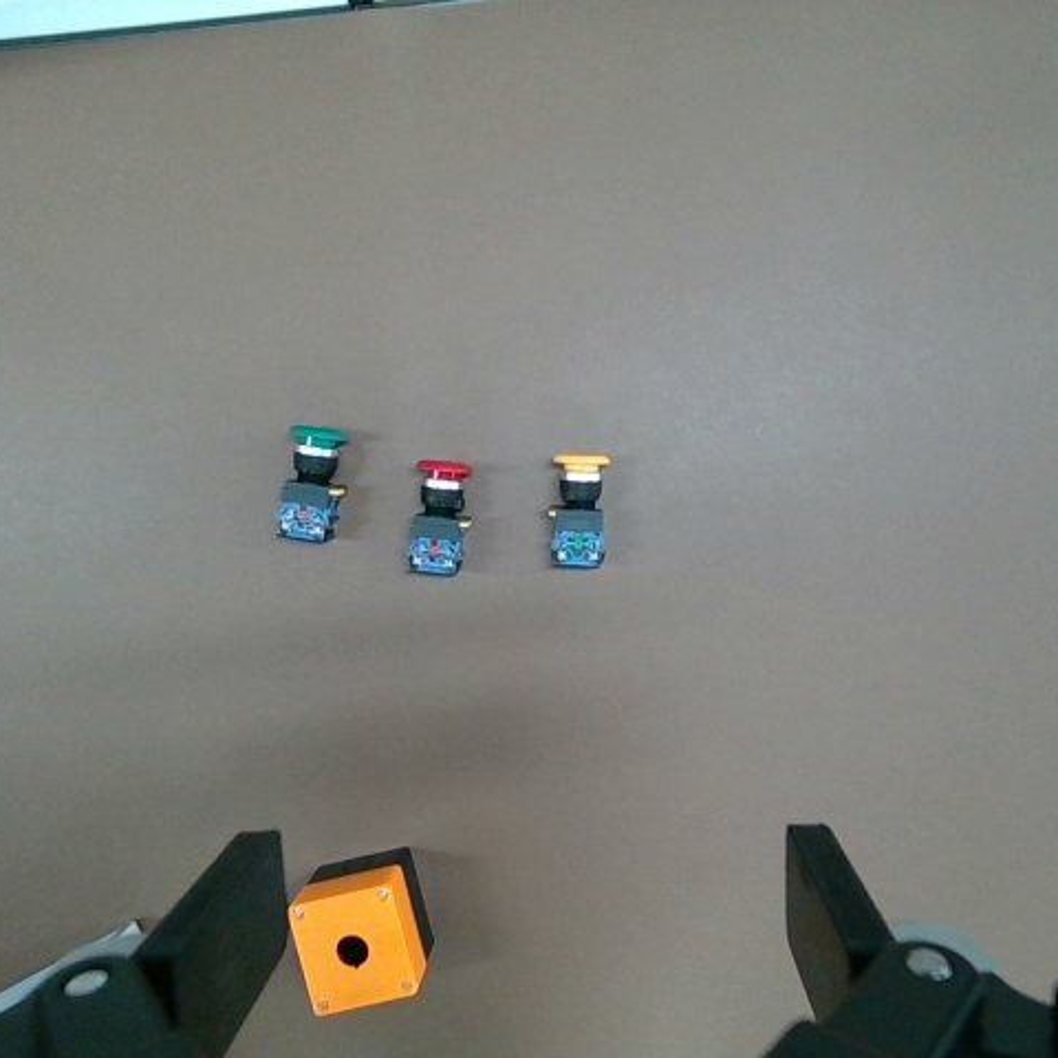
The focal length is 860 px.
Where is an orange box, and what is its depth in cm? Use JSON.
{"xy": [358, 920], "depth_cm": 56.1}
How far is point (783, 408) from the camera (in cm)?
60.4
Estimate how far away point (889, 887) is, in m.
0.620
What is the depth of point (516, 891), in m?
0.623
